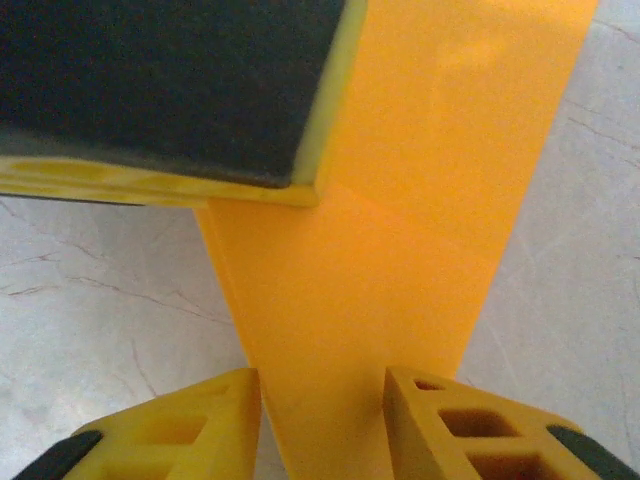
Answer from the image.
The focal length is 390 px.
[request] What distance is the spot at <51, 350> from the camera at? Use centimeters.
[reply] approx. 10.4 cm
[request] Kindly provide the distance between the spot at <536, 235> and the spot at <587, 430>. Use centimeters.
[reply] approx. 5.1 cm
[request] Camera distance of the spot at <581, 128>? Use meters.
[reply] approx. 0.110 m
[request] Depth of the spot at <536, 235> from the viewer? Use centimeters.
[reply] approx. 10.6 cm
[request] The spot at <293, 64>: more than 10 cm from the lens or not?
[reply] no
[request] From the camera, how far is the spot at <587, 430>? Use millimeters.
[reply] approx. 98 mm
